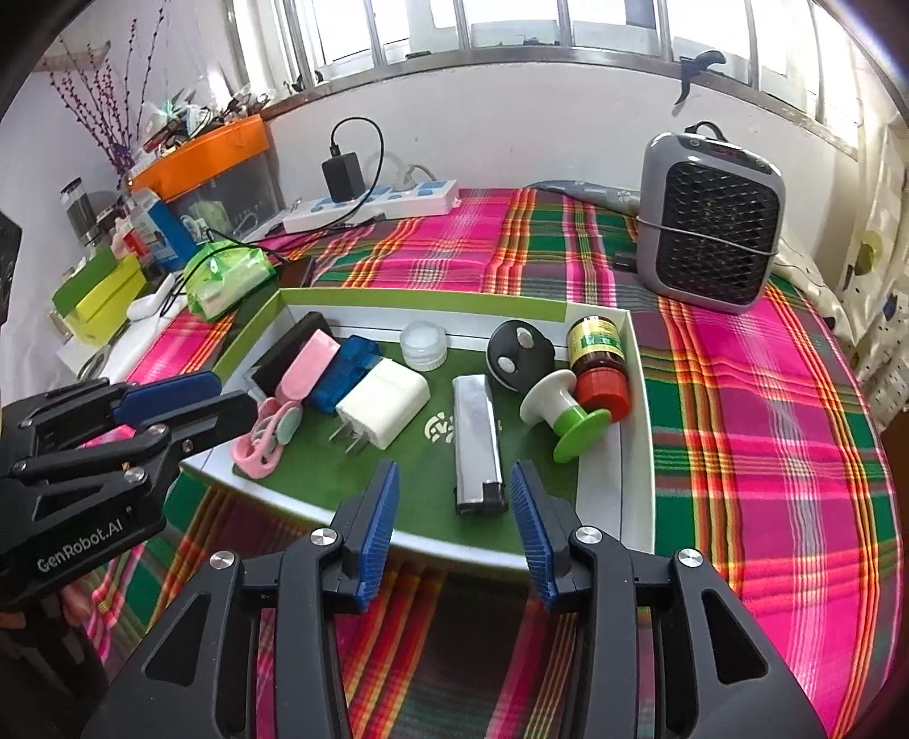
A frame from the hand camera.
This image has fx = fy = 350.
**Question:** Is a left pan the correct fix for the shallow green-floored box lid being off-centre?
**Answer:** no

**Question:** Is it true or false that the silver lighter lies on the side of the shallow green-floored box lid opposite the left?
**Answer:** false

